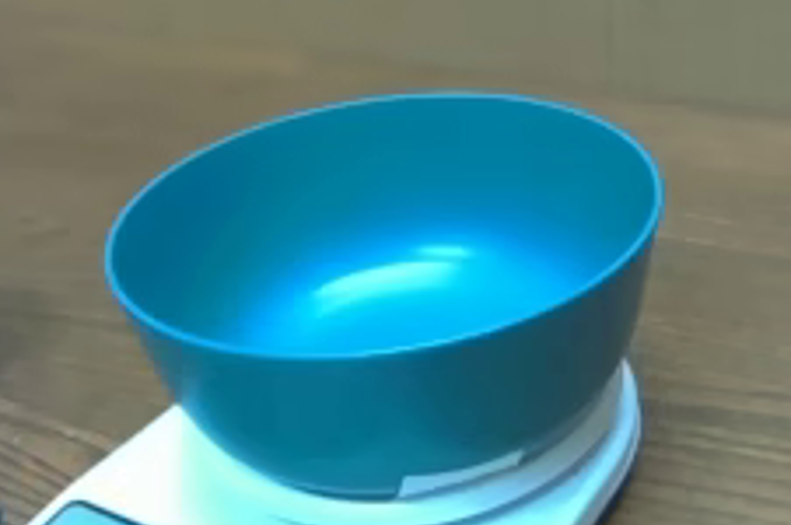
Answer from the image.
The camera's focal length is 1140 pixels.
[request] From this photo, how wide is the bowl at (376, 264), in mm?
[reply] 148 mm
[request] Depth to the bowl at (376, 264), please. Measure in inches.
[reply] 16.6 in
